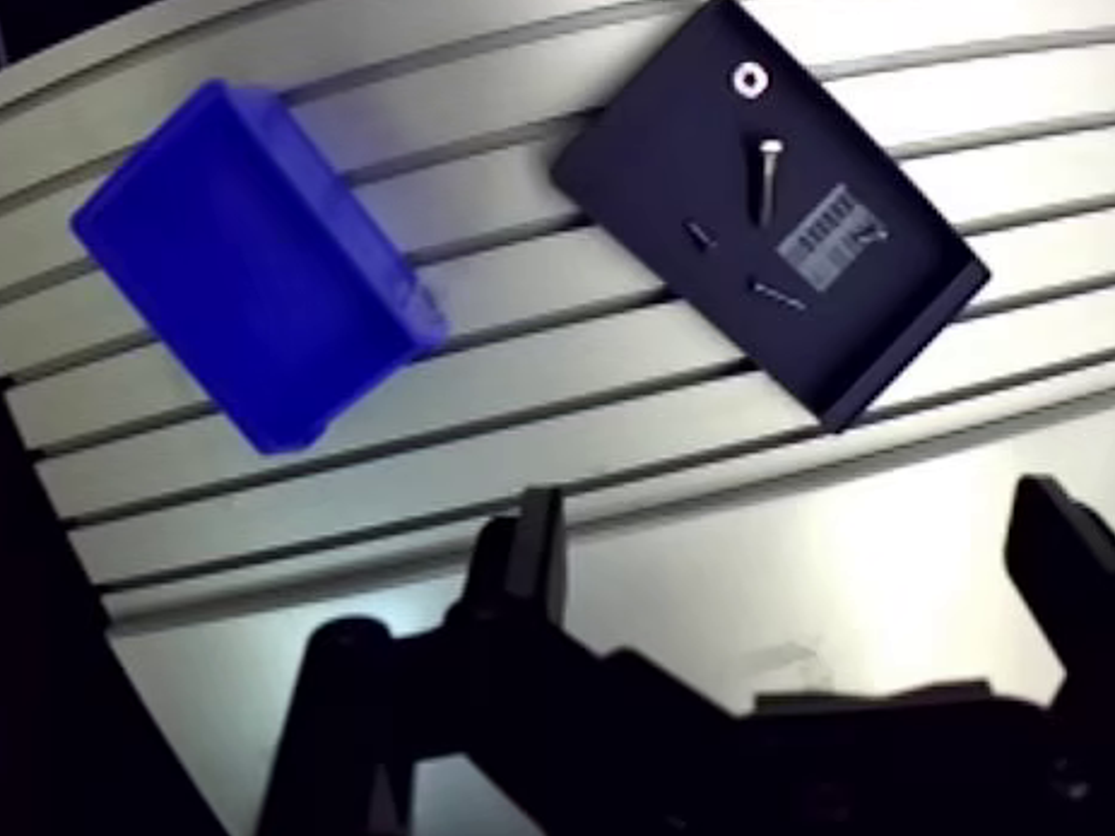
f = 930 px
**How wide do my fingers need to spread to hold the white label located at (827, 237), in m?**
About 0.051 m.

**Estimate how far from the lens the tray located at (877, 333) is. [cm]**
Depth: 50.1 cm.

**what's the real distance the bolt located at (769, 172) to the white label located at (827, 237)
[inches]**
approx 2.1 in

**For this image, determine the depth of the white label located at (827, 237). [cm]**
About 47.9 cm from the camera.

